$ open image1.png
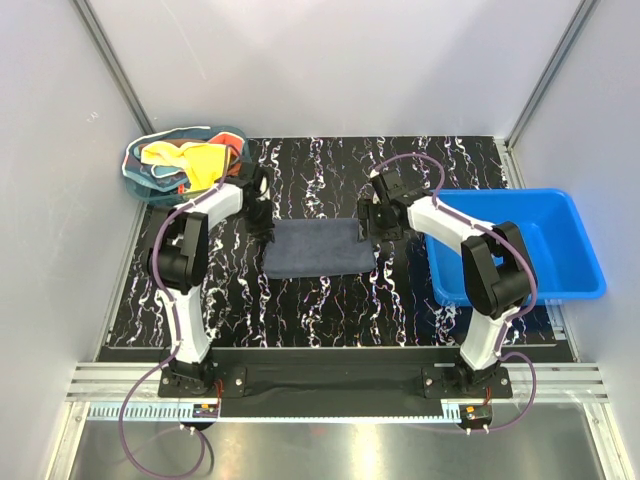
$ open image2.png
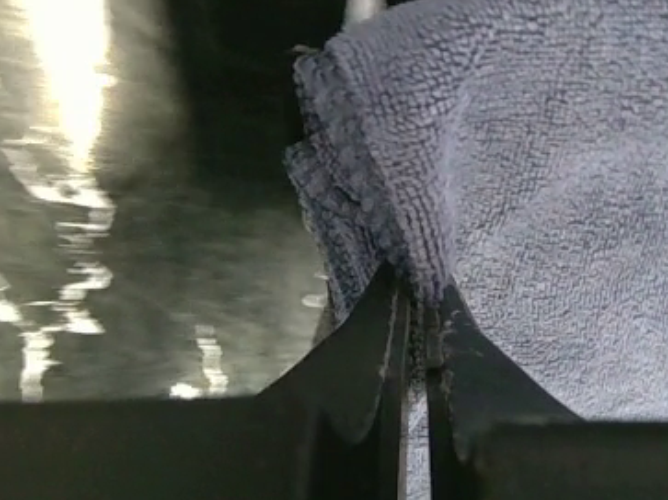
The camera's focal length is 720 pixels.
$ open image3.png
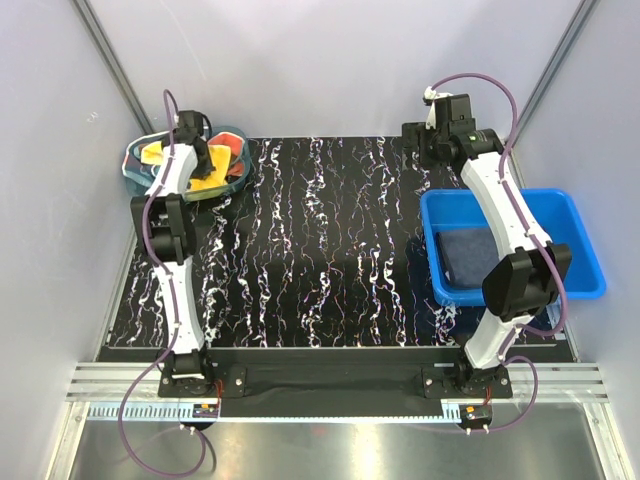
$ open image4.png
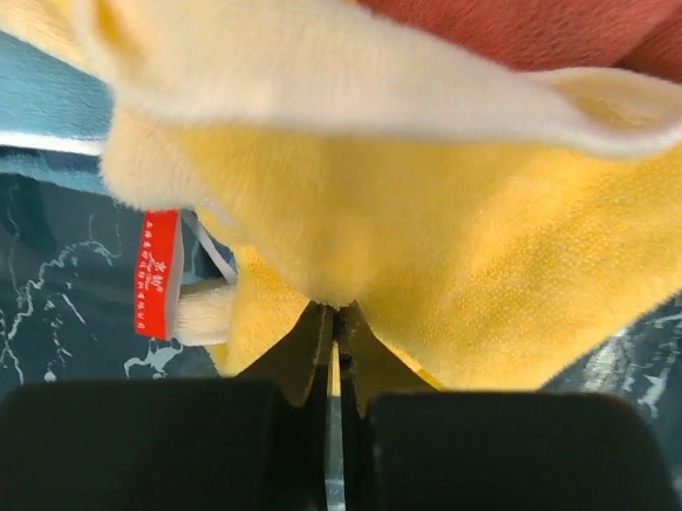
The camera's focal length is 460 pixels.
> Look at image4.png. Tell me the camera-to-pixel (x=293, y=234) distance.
119 millimeters
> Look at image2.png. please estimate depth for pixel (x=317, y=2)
113 millimeters
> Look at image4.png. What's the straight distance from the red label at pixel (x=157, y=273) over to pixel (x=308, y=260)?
81 millimeters
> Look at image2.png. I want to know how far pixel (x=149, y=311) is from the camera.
149 millimeters
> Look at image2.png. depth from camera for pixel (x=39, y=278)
140 millimeters
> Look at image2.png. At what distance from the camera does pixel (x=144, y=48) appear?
114 millimeters
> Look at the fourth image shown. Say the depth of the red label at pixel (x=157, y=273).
175 millimeters
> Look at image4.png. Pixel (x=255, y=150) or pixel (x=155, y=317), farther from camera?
pixel (x=155, y=317)
